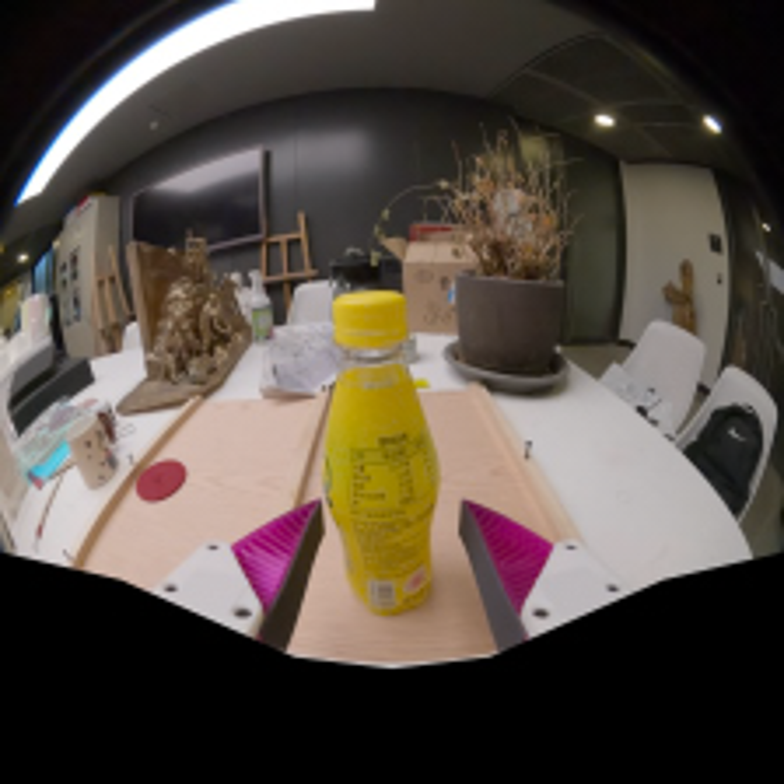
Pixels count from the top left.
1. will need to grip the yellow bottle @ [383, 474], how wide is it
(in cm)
5
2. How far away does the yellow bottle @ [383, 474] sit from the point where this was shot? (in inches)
5
